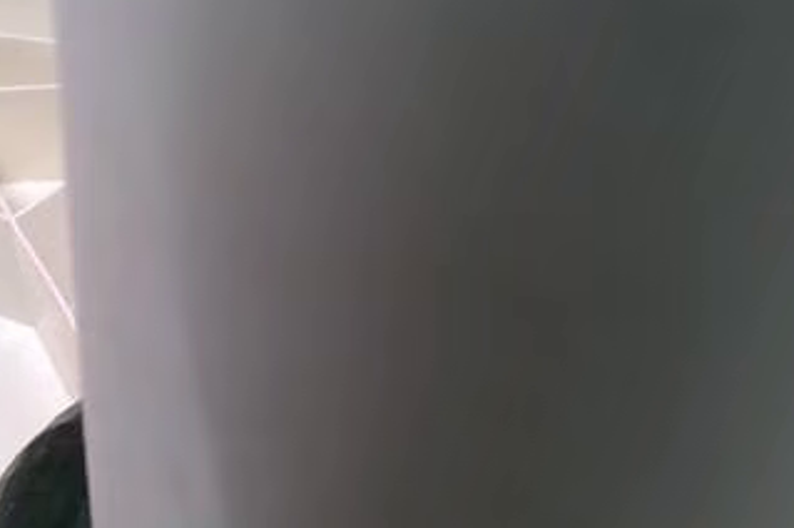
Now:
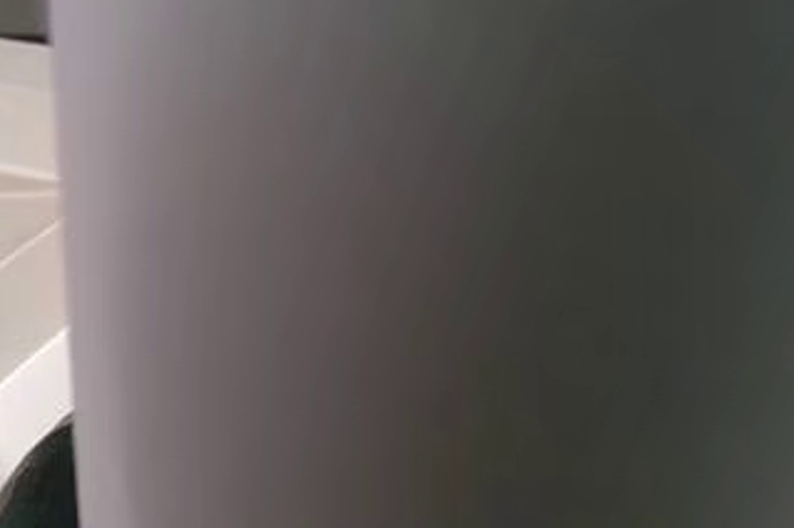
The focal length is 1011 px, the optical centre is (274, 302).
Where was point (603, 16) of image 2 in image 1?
out of view
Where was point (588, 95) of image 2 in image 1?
out of view
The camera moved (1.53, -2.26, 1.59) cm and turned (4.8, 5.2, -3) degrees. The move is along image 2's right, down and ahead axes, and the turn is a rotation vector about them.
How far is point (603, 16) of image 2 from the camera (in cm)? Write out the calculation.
Same point in image 1: out of view, so can't triangulate
Estimated depth ~ 4.4 cm
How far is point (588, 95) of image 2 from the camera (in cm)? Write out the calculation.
Same point in image 1: out of view, so can't triangulate
Estimated depth ~ 4.5 cm
